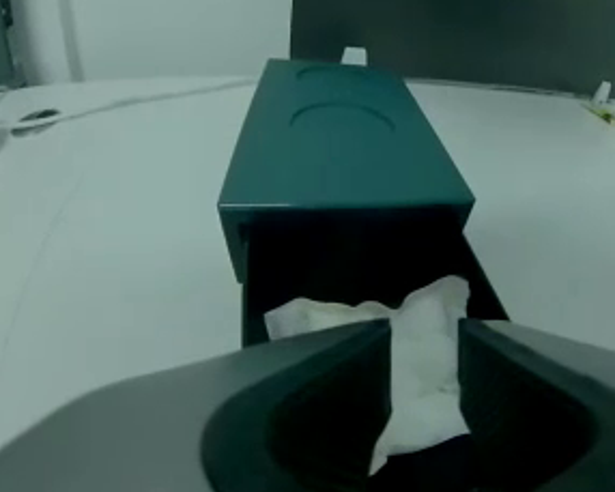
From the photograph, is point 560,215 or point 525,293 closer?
point 525,293

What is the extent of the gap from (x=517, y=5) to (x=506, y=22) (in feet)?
0.114

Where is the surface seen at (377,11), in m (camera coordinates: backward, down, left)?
(-0.372, -0.323, -0.077)

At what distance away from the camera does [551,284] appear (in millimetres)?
208

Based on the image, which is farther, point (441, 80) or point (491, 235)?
point (441, 80)

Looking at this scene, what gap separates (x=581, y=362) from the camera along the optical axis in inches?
2.38

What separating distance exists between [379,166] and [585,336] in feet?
0.632

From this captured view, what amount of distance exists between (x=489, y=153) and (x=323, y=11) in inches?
11.66

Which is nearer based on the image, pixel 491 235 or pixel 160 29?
pixel 491 235

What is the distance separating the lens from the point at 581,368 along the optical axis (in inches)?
2.25

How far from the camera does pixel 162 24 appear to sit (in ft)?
1.504

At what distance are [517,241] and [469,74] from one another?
372 mm

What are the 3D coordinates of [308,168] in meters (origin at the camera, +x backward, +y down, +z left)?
(-0.202, -0.047, 0.001)

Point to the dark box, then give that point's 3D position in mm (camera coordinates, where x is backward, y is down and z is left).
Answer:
[345, 162], at (-206, -53, -23)

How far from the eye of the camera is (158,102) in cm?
40.6

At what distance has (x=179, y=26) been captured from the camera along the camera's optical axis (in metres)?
0.464

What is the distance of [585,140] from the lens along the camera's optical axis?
0.363 m

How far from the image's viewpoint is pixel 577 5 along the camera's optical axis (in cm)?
32.8
